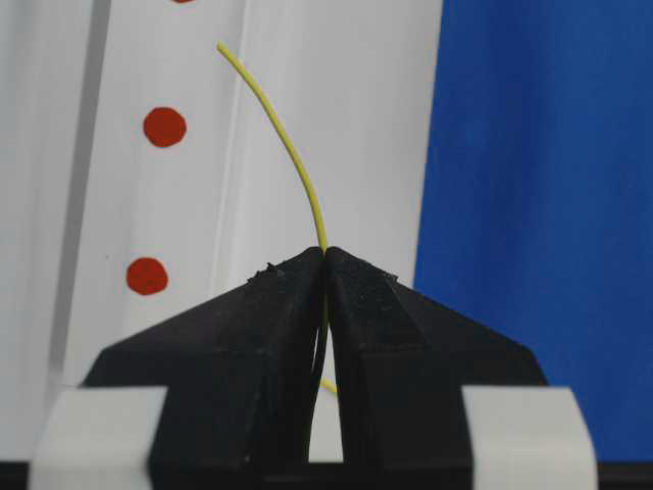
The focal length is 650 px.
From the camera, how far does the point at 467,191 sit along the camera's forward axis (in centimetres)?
29.0

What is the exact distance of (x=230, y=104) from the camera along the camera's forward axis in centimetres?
26.2

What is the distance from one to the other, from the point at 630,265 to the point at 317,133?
154 mm

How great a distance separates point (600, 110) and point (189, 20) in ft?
0.60

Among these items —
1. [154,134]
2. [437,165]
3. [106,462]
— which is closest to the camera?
[106,462]

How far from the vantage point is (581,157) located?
29.1 cm

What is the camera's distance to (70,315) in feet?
0.85

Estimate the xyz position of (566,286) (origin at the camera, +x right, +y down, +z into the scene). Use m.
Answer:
(0.113, 0.020, 0.291)

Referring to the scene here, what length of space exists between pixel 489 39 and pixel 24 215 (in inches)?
8.47

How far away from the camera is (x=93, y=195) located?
10.16 inches

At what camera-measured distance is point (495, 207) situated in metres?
0.29

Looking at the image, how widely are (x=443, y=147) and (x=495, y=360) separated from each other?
0.23 meters

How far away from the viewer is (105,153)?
0.845 ft

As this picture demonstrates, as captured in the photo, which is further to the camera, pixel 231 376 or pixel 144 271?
pixel 144 271

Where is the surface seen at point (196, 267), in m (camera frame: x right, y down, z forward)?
(-0.048, 0.011, 0.261)

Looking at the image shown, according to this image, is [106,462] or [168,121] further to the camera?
[168,121]

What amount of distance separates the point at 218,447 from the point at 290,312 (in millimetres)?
38

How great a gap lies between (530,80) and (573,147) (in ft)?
0.12

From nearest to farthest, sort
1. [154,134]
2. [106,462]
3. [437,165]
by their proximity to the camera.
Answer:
1. [106,462]
2. [154,134]
3. [437,165]

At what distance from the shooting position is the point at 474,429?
0.07 meters

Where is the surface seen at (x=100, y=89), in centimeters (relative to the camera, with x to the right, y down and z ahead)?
(-8.5, -6.0, 25.8)

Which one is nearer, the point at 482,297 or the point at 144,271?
the point at 144,271

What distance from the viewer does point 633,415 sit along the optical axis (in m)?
0.29
